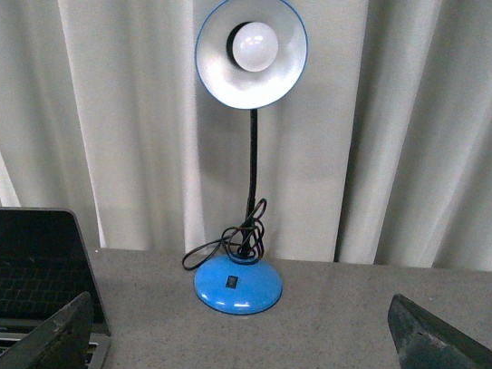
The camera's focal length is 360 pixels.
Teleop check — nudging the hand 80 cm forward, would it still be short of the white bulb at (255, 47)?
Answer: nope
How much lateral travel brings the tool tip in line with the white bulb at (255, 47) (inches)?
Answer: About 1.7 in to the right, I think.
